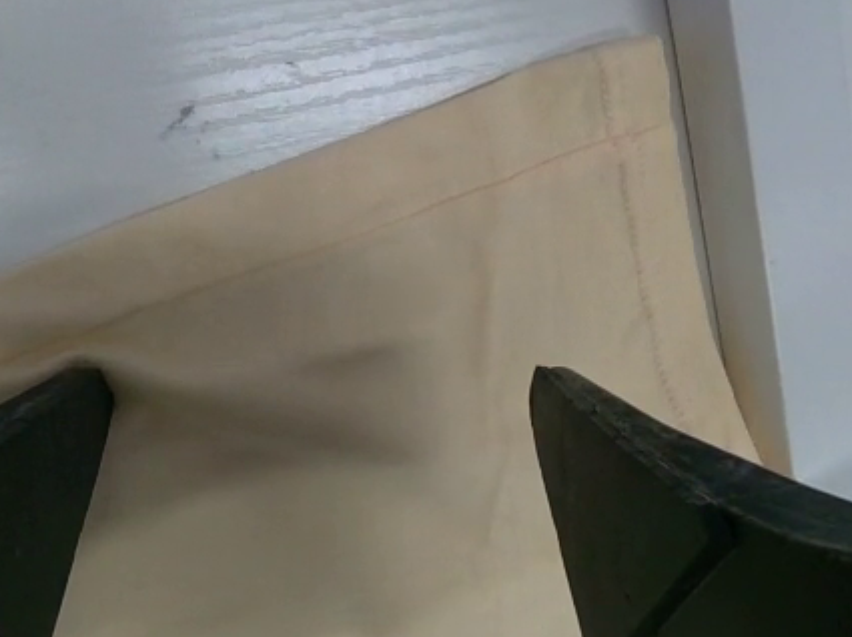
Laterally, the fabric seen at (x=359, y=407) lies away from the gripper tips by 0.9 cm right.
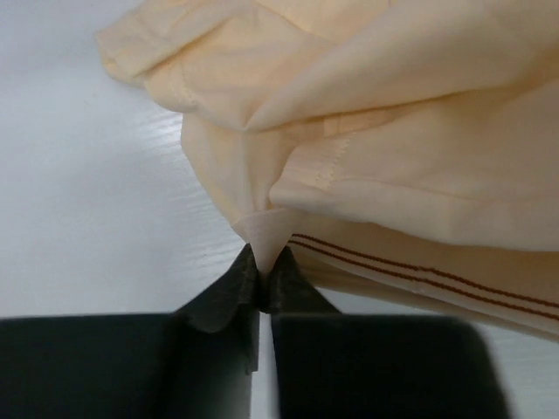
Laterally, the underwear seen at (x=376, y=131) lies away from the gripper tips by 3.9 cm right.
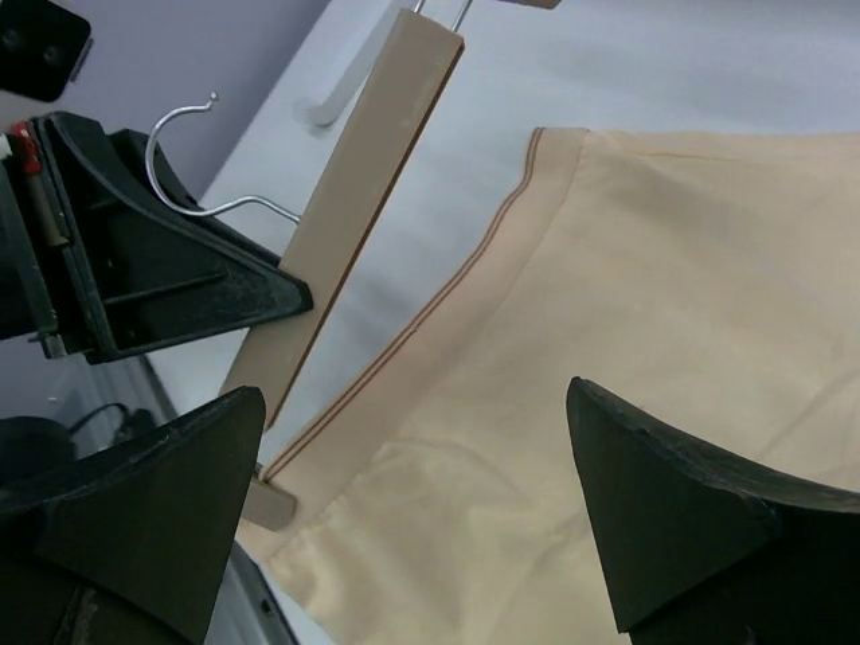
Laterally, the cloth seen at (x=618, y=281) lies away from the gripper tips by 10.7 cm right.
